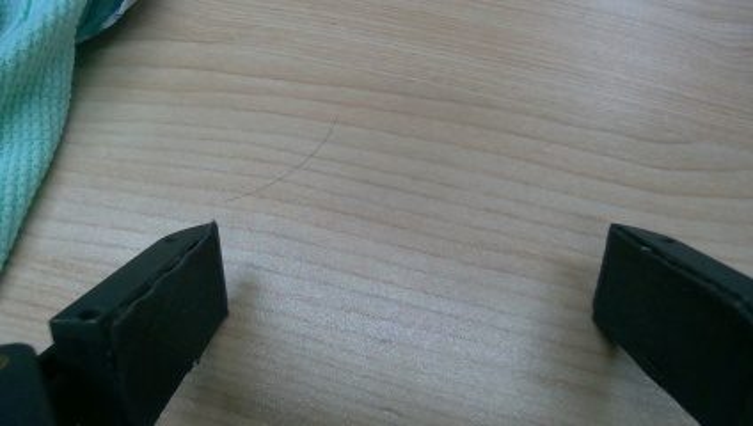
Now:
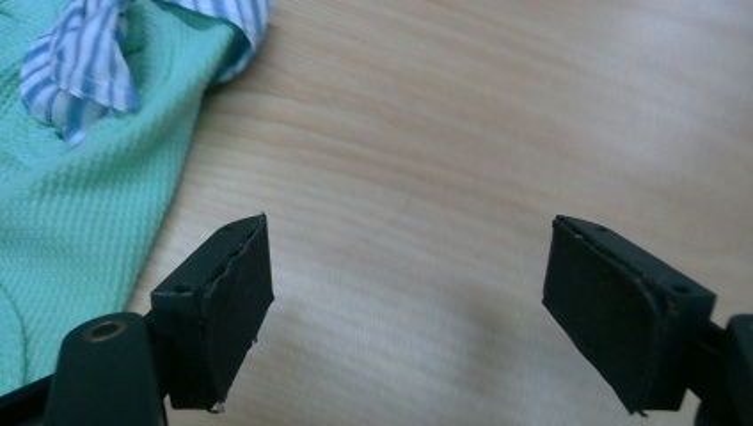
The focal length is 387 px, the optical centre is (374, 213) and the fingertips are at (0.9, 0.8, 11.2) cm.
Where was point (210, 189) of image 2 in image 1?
[99, 147]
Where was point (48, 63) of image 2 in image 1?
out of view
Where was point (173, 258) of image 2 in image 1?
[54, 227]
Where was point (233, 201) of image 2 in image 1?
[127, 157]
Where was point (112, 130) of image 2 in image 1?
out of view
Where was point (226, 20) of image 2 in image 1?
out of view
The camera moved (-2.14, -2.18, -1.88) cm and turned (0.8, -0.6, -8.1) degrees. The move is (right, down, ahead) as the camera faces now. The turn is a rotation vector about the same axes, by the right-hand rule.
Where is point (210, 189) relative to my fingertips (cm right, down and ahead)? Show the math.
Same point in image 1: (99, 147)
Lens distortion: small
With the camera's turn undone = (99, 147) rotated by (-0.8, 0.6, 8.1) degrees = (117, 116)
Shift in x = 117 - 210 = -93 px
Pixels from centre = 117 - 374 = -257 px
Depth = (focal length * move right - pixels from centre * move ahead) / shift = (387 * (-2.14) - (-257) * (-1.88)) / (-93) = (-828.18 - 483.16) / (-93) = -1311.34 / (-93) = 14.1 cm
Right of the camera = (x - centre x) * depth / focal length = (210 - 374) * 14.1 / 387 = -6.0 cm
Down from the camera = (y - centre y) * depth / focal length = (189 - 213) * 14.1 / 387 = -0.9 cm
From the fingertips = (right, down, depth) - fingertips = (-6.0, -0.9, 14.1) - (0.9, 0.8, 11.2) = (-6.9, -1.7, 2.9) cm
Between the fingers? no
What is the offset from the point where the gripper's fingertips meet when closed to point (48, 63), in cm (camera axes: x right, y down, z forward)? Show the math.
Same point in image 1: out of view, so can't triangulate
Depth: about 14.0 cm
Right of the camera = (x - centre x) * depth / focal length = (48 - 374) * 14.0 / 387 = -11.8 cm
Down from the camera = (y - centre y) * depth / focal length = (63 - 213) * 14.0 / 387 = -5.4 cm
From the fingertips = (right, down, depth) - fingertips = (-11.8, -5.4, 14.0) - (0.9, 0.8, 11.2) = (-12.7, -6.2, 2.8) cm
Between the fingers? no
